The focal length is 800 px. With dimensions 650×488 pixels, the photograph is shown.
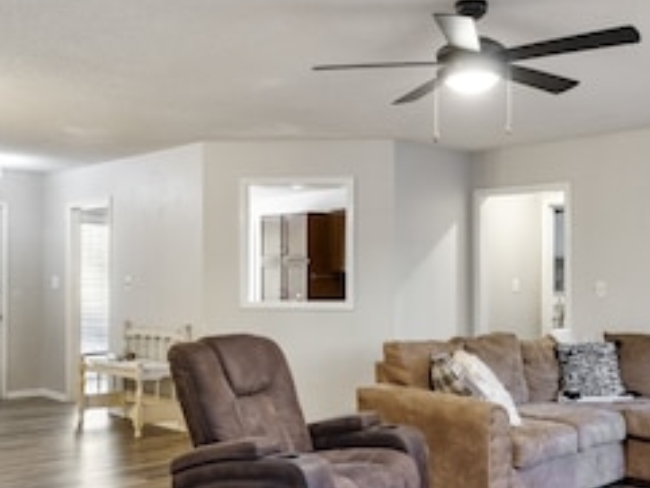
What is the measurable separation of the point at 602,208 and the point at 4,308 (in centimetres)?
626

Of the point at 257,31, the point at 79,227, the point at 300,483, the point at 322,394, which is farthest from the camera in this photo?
the point at 79,227

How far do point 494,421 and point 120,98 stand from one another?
10.2 feet

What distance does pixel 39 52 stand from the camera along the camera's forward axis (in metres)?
4.27

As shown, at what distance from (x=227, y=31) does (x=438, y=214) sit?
3599 millimetres

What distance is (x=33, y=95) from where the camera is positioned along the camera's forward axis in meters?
5.23

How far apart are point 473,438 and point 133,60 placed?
2.75 metres

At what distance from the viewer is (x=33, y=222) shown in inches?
356

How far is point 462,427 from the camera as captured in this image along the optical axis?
4383mm

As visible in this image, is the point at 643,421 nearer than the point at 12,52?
No

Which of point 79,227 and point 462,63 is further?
point 79,227

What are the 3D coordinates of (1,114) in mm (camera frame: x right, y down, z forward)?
(-2326, -916, 5809)

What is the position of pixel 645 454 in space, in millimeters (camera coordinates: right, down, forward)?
(2066, 1365, 5134)

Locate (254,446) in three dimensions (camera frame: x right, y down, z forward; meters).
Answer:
(-0.30, 0.86, 3.35)

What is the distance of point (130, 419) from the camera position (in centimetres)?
736

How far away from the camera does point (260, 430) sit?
3.75 m

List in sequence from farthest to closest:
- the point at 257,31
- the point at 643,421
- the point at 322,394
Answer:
1. the point at 322,394
2. the point at 643,421
3. the point at 257,31

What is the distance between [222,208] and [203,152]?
20.2 inches

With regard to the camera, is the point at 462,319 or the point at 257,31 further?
the point at 462,319

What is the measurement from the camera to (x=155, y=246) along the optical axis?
24.6 feet

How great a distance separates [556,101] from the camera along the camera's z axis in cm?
533

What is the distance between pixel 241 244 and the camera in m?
6.78

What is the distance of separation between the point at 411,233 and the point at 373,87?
211 cm
